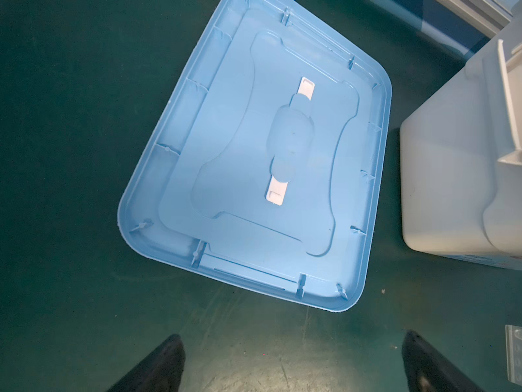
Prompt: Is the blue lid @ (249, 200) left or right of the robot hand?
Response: Left

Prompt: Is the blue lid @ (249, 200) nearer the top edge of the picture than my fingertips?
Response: Yes

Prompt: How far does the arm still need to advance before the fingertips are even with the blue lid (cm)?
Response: 14.3 centimeters

